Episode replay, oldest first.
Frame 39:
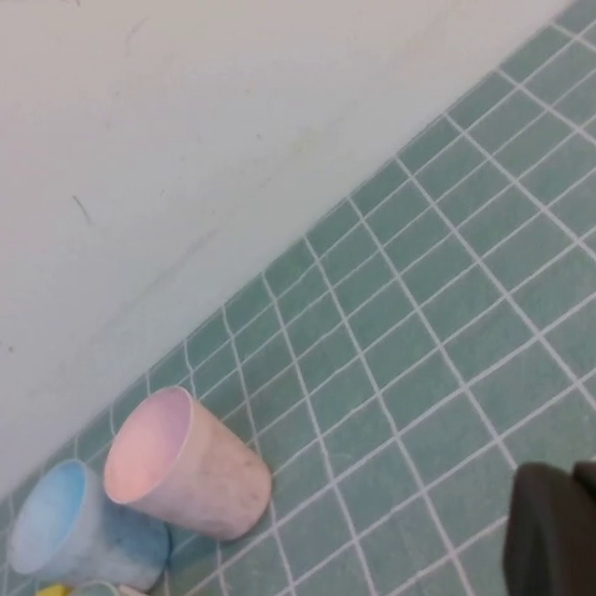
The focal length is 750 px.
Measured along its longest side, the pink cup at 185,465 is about 10 cm.
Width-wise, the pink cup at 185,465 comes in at 7 cm.
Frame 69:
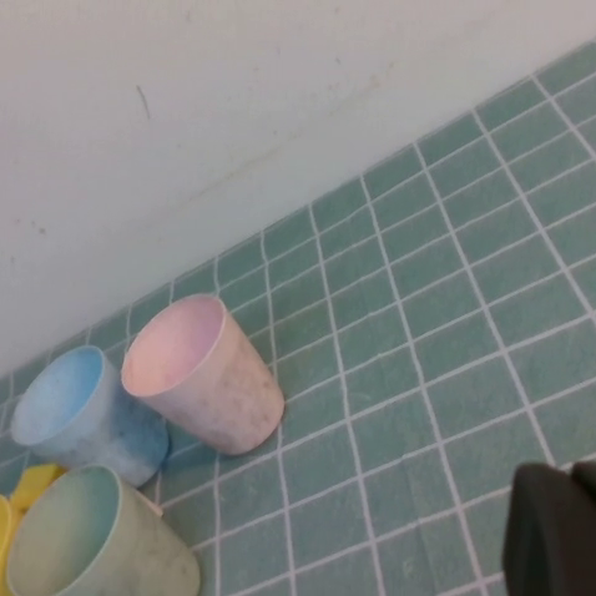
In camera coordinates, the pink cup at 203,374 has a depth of 41 cm.
